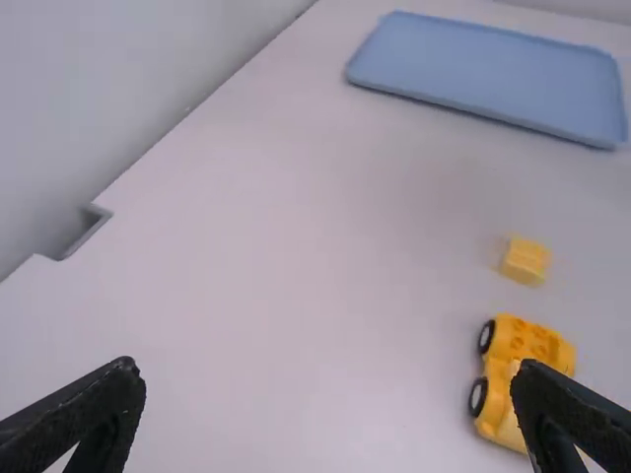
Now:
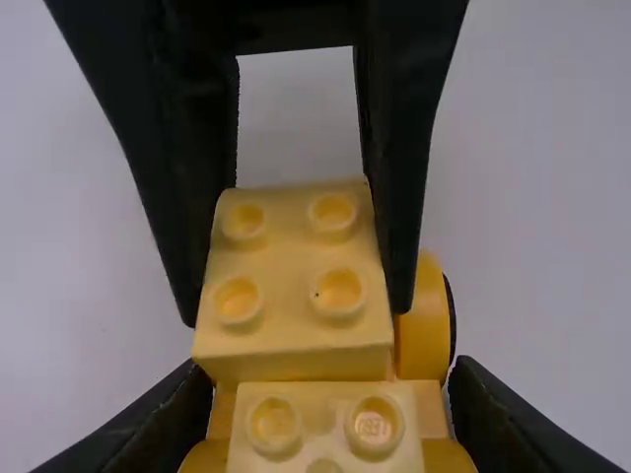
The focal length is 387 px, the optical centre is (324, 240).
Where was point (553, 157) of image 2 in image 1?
[597, 319]
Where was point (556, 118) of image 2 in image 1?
[608, 300]
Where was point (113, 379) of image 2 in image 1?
[395, 333]
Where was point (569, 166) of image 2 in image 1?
[602, 326]
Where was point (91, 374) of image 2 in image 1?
[386, 328]
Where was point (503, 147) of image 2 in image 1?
[575, 304]
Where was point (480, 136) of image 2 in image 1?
[566, 294]
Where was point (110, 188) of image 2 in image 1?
[389, 248]
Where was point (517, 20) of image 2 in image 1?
[615, 232]
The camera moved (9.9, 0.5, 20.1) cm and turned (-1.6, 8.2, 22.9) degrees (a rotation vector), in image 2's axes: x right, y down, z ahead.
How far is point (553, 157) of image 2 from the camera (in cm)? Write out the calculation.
In image 1: (597, 319)
Lens distortion: small
Without the rotation = (597, 319) rotated by (1.6, -8.2, -22.9) degrees = (528, 210)
Shift in y = 210 − 157 = 53 px
Pixels from centre = 210 − 240 = -30 px
Depth = (focal length × move down − pixels from centre × move ahead) / shift = (387 × 0.5 − (-30) × 20.1) / 53 = (193.5 − (-603)) / 53 = 796.5 / 53 = 15.0 cm
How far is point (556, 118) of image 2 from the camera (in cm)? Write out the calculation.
In image 1: (608, 300)
Lens distortion: small
Without the rotation = (608, 300) rotated by (1.6, -8.2, -22.9) degrees = (530, 190)
Shift in y = 190 − 118 = 72 px
Pixels from centre = 190 − 240 = -50 px
Depth = (focal length × move down − pixels from centre × move ahead) / shift = (387 × 0.5 − (-50) × 20.1) / 72 = (193.5 − (-1005)) / 72 = 1198.5 / 72 = 16.6 cm
